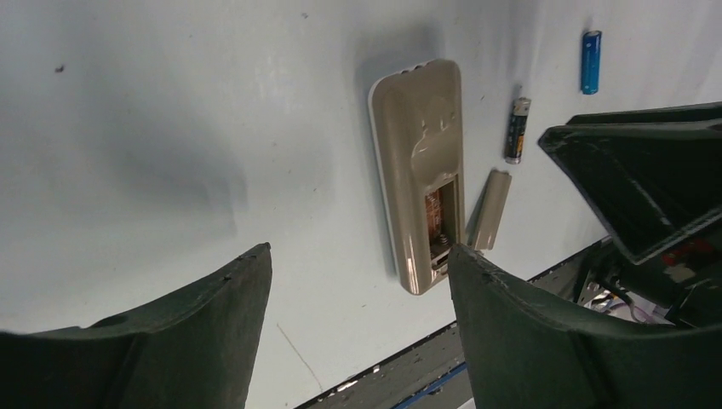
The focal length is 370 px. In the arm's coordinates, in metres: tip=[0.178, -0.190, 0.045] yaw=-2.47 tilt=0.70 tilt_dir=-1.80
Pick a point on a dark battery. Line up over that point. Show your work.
Dark battery: at (522, 102)
Where the gripper would land: (315, 214)
Gap right in the picture ≈ 0.140 m
Gap up in the picture ≈ 0.039 m
Picture right, in the arm's axes = (cos(yaw), sin(yaw)) = (cos(-2.47), sin(-2.47)) = (-0.783, -0.622)
Picture up, in the arm's axes = (-sin(yaw), cos(yaw)) = (0.622, -0.783)
Move = gap right × picture right + gap up × picture up = 0.140 × (-0.783, -0.622) + 0.039 × (0.622, -0.783) = (-0.085, -0.118) m
Goal = tip + move = (0.178, -0.190) + (-0.085, -0.118) = (0.093, -0.308) m
Distance to move = √((-0.085)² + (-0.118)²) = 0.145 m
Lined up to begin with (within 0.02 m)? 0.145 ≥ 0.02, so no
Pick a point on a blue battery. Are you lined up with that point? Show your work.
Blue battery: at (593, 37)
Where the gripper would land: (315, 214)
Gap right in the picture ≈ 0.205 m
Gap up in the picture ≈ 0.075 m
Picture right, in the arm's axes = (cos(yaw), sin(yaw)) = (cos(-2.47), sin(-2.47)) = (-0.783, -0.622)
Picture up, in the arm's axes = (-sin(yaw), cos(yaw)) = (0.622, -0.783)
Move = gap right × picture right + gap up × picture up = 0.205 × (-0.783, -0.622) + 0.075 × (0.622, -0.783) = (-0.114, -0.186) m
Goal = tip + move = (0.178, -0.190) + (-0.114, -0.186) = (0.064, -0.376) m
Distance to move = √((-0.114)² + (-0.186)²) = 0.218 m
Lined up (within 0.02 m)? 0.218 ≥ 0.02, so no
